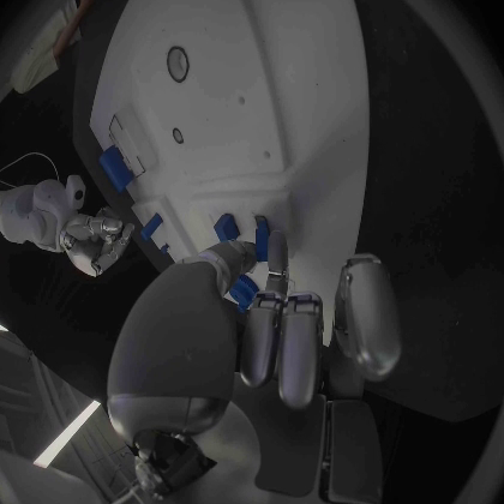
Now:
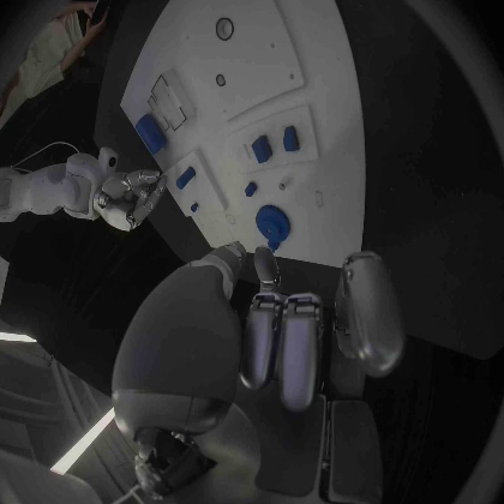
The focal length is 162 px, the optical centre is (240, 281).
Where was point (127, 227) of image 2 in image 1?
[93, 273]
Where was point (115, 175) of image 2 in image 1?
[79, 219]
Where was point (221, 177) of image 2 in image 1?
[189, 230]
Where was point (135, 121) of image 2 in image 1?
[103, 146]
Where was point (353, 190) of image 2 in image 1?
[331, 291]
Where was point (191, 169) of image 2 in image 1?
[158, 216]
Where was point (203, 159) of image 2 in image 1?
[169, 208]
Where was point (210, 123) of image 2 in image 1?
[173, 176]
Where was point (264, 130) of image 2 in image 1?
[231, 208]
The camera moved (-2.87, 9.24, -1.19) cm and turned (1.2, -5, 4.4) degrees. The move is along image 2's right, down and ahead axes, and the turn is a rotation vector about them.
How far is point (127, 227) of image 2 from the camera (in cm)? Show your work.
In image 1: (93, 273)
Lens distortion: too large to triangulate
Depth ≈ 25.5 cm
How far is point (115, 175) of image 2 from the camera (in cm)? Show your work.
In image 1: (79, 219)
Lens distortion: too large to triangulate
Depth ≈ 21.4 cm
